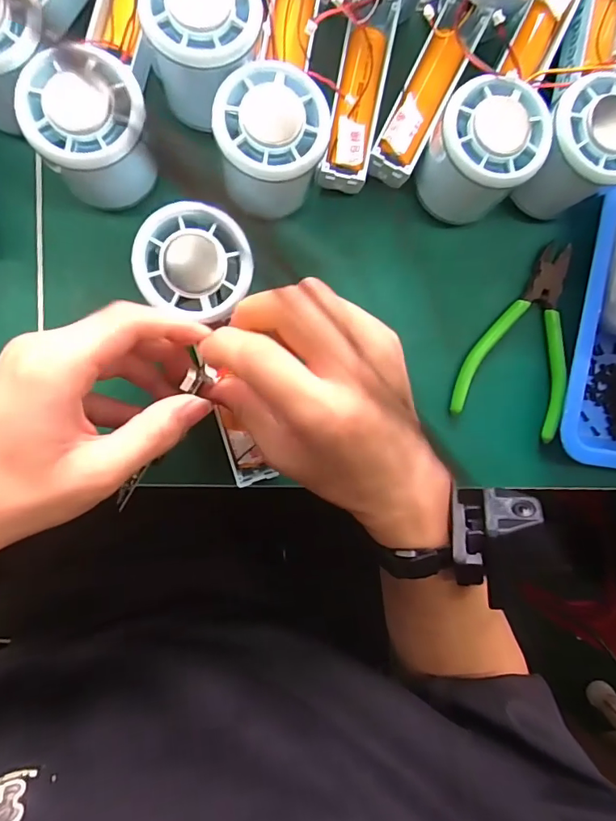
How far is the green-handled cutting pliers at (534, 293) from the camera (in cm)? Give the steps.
Edge pixels: (569, 244), (453, 415)
Real size across the view ≈ 13.5 cm
Size in the image = √((569 − 453)² + (415 − 244)²) = 207 px
Focal length ≈ 490 px
Depth = focal length × real size / size in the image = 490 × 13.5 / 207 = 32.0 cm
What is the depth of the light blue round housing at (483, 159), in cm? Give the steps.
Edge pixels: (519, 79), (447, 224)
Real size across the view ≈ 9.3 cm
Size in the image = √((519 − 447)² + (224 − 79)²) = 162 px
Depth = focal length × real size / size in the image = 490 × 9.3 / 162 = 28.1 cm
